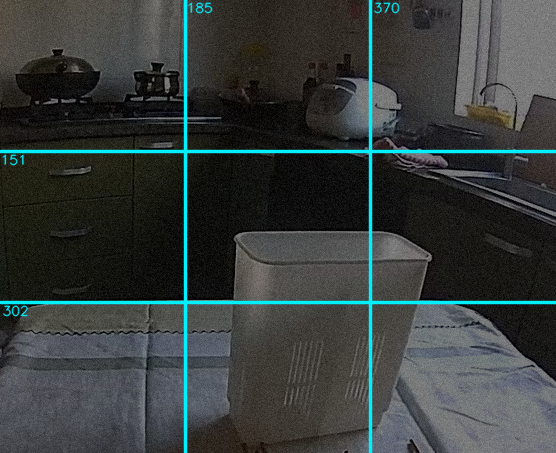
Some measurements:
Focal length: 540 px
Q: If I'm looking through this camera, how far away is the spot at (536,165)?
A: Roughly 1.50 m.
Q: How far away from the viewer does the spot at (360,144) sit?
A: Roughly 1.69 m.
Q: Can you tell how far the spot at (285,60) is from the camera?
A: Roughly 2.43 m.
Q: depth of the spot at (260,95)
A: Roughly 2.23 m.
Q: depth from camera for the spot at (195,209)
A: Roughly 2.02 m.
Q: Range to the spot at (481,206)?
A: Roughly 1.15 m.
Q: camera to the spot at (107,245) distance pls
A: Roughly 1.86 m.
